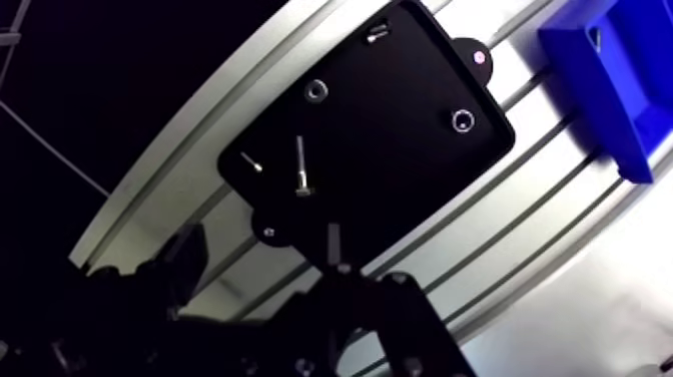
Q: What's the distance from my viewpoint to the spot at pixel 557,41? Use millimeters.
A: 238 mm from the camera.
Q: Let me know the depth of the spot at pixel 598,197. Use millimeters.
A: The spot at pixel 598,197 sits about 323 mm away.
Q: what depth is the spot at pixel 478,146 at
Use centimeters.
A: About 29.8 cm.
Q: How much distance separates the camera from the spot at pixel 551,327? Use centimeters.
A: 37.6 cm.
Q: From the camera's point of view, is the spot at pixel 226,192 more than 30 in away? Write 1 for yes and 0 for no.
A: 0
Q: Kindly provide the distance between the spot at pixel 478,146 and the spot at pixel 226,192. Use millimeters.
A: Around 214 mm, point to point.
